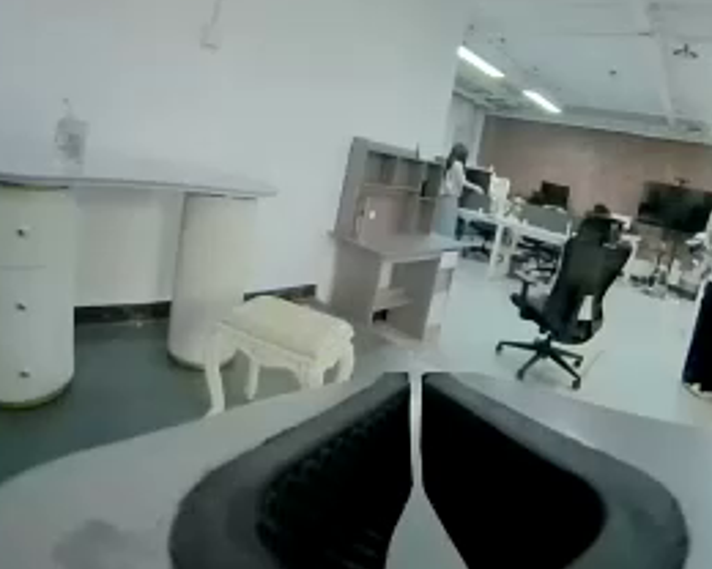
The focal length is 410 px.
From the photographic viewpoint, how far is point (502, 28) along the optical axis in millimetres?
3270

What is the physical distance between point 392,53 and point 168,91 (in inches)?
54.34

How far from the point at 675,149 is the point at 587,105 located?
1208mm

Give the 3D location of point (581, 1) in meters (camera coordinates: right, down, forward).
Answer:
(1.702, -2.064, 2.332)

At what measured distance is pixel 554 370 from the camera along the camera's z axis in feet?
8.457

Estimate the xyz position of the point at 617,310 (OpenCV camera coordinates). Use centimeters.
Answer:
(272.1, 38.9, 395.8)

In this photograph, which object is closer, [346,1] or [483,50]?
[346,1]

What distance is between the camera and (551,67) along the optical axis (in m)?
3.850

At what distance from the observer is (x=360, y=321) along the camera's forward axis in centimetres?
239.2

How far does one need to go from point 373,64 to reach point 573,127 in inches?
130.38

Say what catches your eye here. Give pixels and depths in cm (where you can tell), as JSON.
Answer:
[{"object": "table", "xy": [15, 296]}, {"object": "stool", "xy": [275, 348], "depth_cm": 114.8}]

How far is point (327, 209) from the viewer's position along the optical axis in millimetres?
2337

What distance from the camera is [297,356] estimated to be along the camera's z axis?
1128 millimetres

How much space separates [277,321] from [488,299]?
297.4 centimetres

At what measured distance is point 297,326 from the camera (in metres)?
1.213

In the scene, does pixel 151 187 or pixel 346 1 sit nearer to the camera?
pixel 151 187

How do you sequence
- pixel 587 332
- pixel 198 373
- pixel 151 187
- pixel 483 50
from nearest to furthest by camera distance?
pixel 151 187 < pixel 198 373 < pixel 587 332 < pixel 483 50

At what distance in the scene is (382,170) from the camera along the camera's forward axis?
251.0 cm
